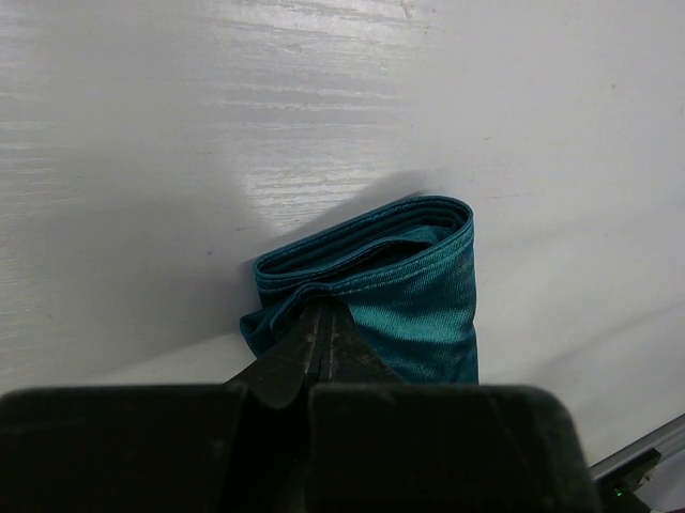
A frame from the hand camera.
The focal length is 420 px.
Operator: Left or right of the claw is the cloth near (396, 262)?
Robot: right
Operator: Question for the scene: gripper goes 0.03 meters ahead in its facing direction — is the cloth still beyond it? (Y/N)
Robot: N
